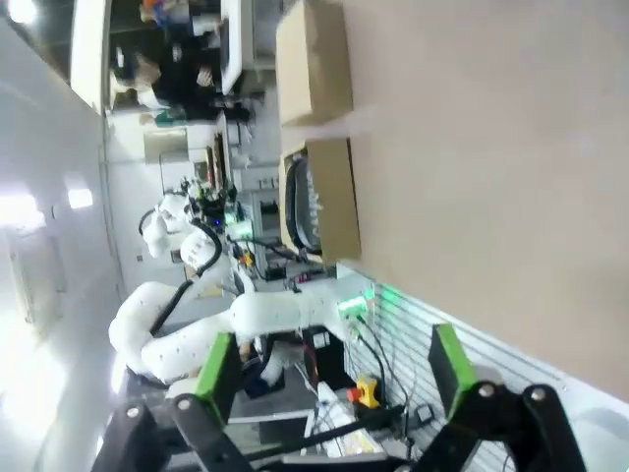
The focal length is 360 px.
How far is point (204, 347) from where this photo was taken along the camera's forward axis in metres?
0.840

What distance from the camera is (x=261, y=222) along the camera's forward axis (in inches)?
99.43

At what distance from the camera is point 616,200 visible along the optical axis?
0.768 ft

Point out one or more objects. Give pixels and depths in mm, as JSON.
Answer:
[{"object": "cardboard box", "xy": [314, 59], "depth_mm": 606}, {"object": "open box", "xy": [335, 197], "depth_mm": 682}]

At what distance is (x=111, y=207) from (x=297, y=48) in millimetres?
5778

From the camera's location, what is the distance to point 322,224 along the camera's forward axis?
681mm

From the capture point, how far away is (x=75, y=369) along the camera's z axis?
9.097ft

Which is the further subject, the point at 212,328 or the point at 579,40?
the point at 212,328

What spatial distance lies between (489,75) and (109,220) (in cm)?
618.3

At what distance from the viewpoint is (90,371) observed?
10.310ft

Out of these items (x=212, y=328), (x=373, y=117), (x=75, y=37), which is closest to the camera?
(x=373, y=117)

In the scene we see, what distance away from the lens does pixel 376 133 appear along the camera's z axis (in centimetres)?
59.4

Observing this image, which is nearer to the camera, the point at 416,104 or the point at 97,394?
the point at 416,104

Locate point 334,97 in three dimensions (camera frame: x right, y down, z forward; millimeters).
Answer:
(37, -275, 632)

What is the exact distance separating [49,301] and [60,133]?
2031 mm

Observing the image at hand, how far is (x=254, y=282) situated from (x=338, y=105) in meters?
1.980

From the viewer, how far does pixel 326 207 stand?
679 millimetres

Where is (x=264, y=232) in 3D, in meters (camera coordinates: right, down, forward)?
(-0.373, -0.076, 2.600)
